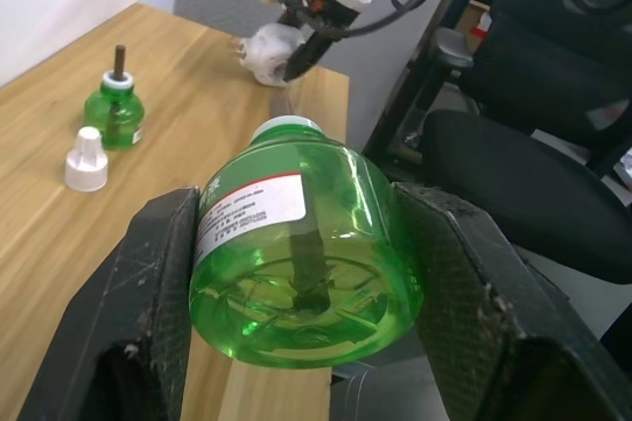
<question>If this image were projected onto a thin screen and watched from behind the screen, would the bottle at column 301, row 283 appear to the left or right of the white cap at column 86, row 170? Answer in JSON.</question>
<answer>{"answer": "left"}</answer>
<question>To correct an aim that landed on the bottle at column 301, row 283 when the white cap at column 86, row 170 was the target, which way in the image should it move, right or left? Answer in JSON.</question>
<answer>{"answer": "left"}</answer>
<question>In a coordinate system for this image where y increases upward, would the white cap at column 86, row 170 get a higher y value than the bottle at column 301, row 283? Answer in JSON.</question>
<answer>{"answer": "yes"}</answer>
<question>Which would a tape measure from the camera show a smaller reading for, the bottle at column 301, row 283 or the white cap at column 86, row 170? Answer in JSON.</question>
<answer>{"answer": "the bottle"}</answer>
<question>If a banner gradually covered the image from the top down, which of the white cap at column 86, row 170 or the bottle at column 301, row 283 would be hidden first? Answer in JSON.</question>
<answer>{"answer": "the white cap"}</answer>
